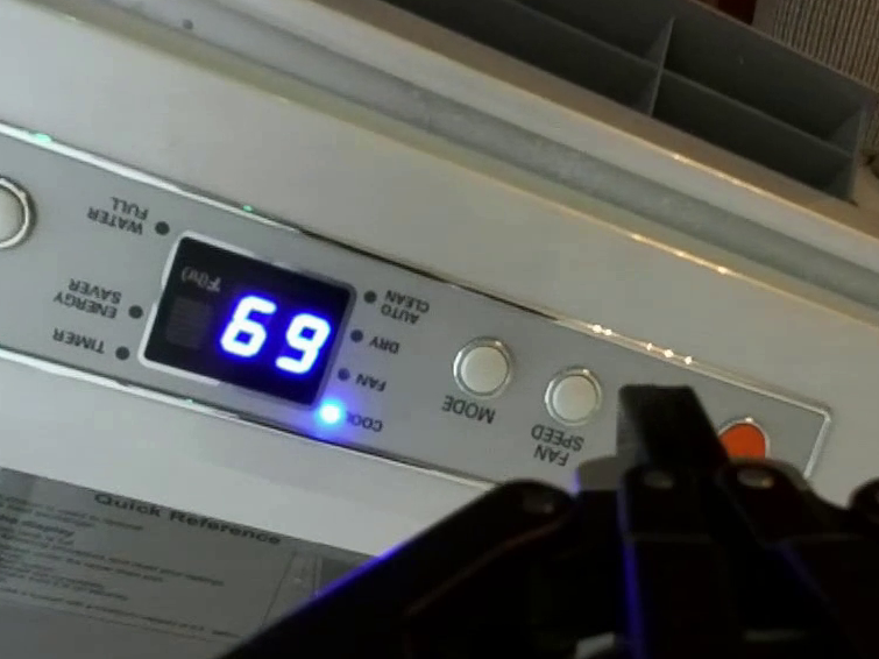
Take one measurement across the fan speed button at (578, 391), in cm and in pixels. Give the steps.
Real size ≈ 1.5 cm
Edges: (554, 416), (594, 376)
Size in pixels = √((594 - 554)² + (416 - 376)²) = 57 px
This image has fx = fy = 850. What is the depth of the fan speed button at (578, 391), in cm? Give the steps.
Distance = focal length × real size / size in pixels = 850 × 1.5 / 57 = 22.4 cm
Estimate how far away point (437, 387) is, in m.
0.215
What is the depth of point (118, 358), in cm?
19.7
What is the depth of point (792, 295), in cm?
23.1
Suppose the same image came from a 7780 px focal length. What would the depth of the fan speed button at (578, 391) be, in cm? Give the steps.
Distance = focal length × real size / size in pixels = 7780 × 1.5 / 57 = 204.7 cm
